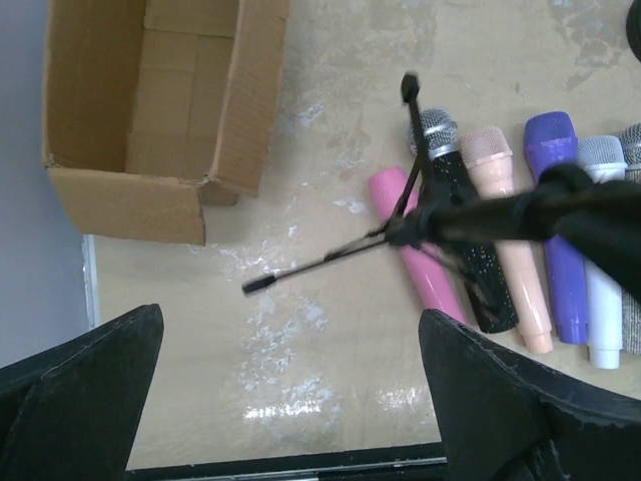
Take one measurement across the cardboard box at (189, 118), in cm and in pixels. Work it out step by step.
Actual size ≈ 18.3 cm
Opposite edges: (44, 111), (272, 123)
Size in pixels = √((272 − 44)² + (123 − 111)²) = 228 px
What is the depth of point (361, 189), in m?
0.466
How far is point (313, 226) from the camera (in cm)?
46.6
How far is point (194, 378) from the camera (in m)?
0.463
